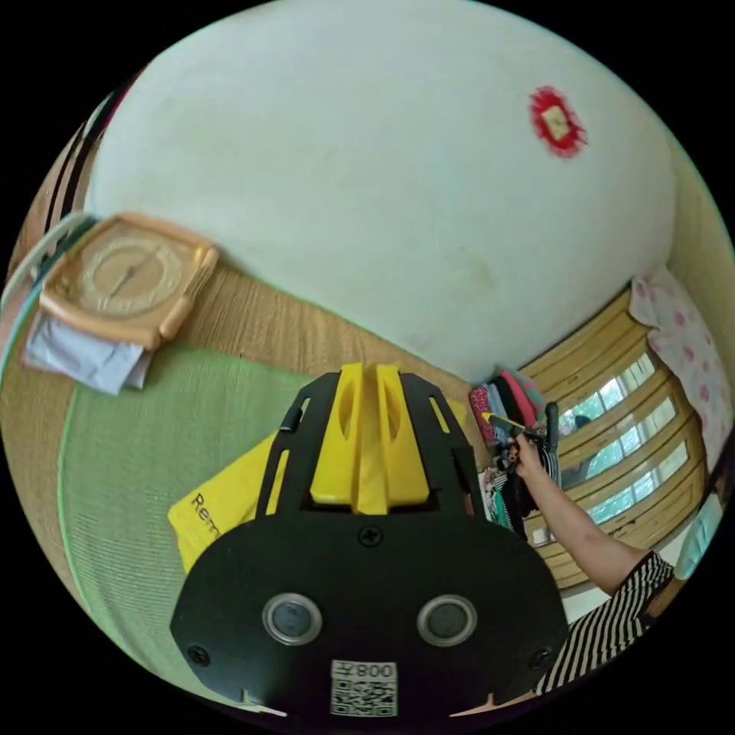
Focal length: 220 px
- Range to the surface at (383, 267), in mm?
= 447
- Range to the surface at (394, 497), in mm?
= 62
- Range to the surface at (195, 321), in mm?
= 261
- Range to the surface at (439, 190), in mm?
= 308
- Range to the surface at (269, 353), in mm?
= 338
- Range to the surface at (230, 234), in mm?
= 299
